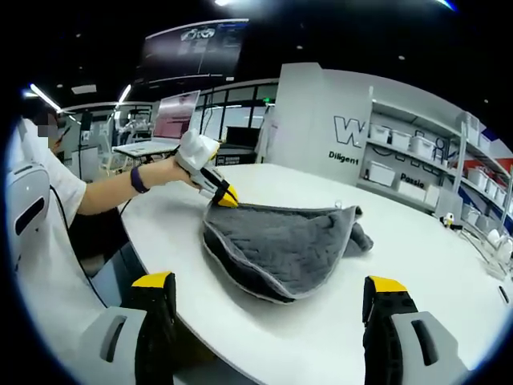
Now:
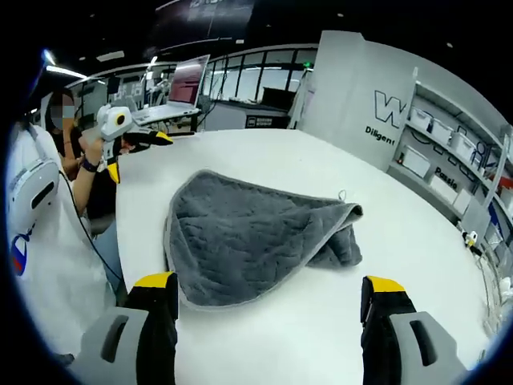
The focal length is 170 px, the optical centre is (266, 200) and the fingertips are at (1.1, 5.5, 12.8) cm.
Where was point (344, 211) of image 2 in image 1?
[350, 211]
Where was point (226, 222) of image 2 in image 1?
[270, 232]
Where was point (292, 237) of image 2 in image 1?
[325, 235]
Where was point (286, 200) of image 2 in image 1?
[296, 215]
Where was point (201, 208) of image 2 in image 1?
[232, 227]
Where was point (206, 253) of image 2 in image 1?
[261, 262]
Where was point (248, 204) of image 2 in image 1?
[269, 220]
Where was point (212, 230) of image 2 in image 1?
[261, 241]
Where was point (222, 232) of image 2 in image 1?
[270, 240]
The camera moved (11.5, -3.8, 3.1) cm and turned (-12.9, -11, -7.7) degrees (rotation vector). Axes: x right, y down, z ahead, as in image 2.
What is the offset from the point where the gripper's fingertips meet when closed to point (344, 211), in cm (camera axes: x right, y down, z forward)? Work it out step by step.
In image 1: (350, 211)
Lens distortion: too large to triangulate
Depth: about 26.5 cm
Right of the camera: about 13.0 cm
Down from the camera: about 1.8 cm
Offset = (right, down, depth) - fingertips = (13.0, 1.8, 26.5) - (1.1, 5.5, 12.8) = (11.9, -3.7, 13.7) cm
Between the fingers? no
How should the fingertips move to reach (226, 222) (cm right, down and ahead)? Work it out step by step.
In image 1: (270, 232)
Lens distortion: small
With the camera's turn undone = (270, 232) rotated by (12.9, 11, 7.7) degrees = (301, 196)
Disparity in x = 301 - 226 = 75 px
Pixels from centre = 301 - 266 = 35 px
Depth = (focal length * move right - pixels from centre * move ahead) / disparity = (170 * 11.5 - 35 * 3.1) / 75 = (1955 - 108.5) / 75 = 1846.5 / 75 = 24.6 cm
Right of the camera: about -6.0 cm
Down from the camera: about 3.3 cm
Offset = (right, down, depth) - fingertips = (-6.0, 3.3, 24.6) - (1.1, 5.5, 12.8) = (-7.1, -2.2, 11.8) cm
Between the fingers? no
